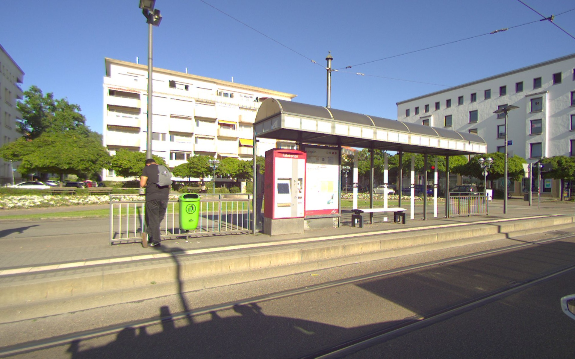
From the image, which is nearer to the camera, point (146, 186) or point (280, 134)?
point (146, 186)

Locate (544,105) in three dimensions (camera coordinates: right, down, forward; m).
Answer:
(34.87, -10.05, 40.32)

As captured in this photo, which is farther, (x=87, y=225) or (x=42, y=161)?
(x=42, y=161)

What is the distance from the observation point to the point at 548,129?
40.0 meters

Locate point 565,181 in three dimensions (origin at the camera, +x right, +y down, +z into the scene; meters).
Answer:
(36.42, -0.06, 38.88)

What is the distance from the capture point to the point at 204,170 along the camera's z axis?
3424 cm

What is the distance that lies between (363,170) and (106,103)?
4276 cm

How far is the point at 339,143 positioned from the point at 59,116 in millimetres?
71053

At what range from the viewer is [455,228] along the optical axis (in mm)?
7791

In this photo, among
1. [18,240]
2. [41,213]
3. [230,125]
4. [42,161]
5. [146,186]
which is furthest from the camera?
[230,125]

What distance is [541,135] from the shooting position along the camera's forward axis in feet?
133

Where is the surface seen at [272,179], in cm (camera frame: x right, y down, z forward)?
(-38, -5, 671)

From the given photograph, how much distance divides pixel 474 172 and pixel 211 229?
4435cm

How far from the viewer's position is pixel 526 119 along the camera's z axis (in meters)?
42.0

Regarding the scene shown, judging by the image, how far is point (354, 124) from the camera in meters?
6.89

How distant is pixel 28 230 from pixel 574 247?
13.7 m

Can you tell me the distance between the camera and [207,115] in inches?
1960

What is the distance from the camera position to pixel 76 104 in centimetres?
6533

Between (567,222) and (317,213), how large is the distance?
10503 mm

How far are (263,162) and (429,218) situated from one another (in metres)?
6.50

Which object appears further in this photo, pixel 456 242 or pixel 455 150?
pixel 455 150

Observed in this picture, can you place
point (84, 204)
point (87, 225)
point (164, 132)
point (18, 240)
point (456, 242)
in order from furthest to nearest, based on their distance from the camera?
point (164, 132) > point (84, 204) > point (87, 225) > point (456, 242) > point (18, 240)

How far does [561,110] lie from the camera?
38.9 meters
